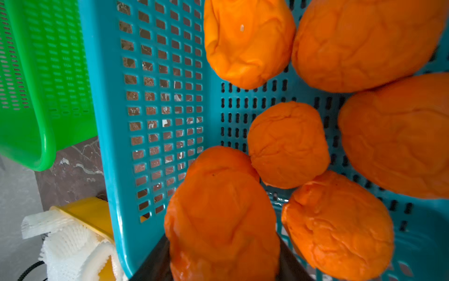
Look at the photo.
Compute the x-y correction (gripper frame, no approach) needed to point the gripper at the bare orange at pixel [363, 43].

Right: 67 millimetres; up: 93 millimetres.

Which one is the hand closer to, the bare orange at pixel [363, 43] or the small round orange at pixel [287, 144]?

The small round orange.

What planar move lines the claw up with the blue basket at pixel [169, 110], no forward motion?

Left: 48 millimetres; up: 46 millimetres.

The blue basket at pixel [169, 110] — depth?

Around 147 millimetres.

